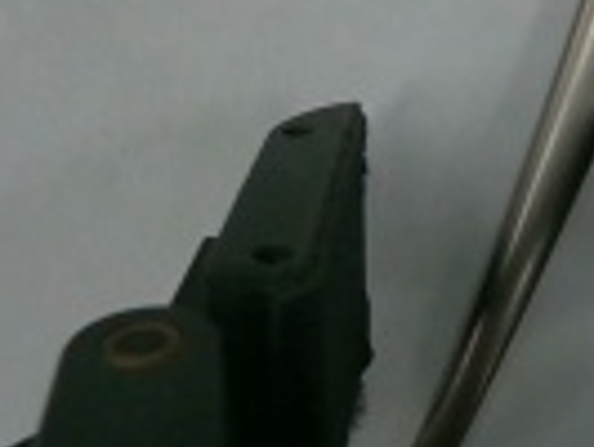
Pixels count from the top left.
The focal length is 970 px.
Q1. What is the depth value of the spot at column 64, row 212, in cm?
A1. Approx. 12.2 centimeters

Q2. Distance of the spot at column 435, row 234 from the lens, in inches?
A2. Approx. 4.6 inches

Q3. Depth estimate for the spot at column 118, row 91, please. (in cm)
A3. Approx. 11.9 centimeters

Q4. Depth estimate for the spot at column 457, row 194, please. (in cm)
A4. Approx. 11.6 centimeters

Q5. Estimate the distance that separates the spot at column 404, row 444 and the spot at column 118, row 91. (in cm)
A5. Approx. 5.5 centimeters

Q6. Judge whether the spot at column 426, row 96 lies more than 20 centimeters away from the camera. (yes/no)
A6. No

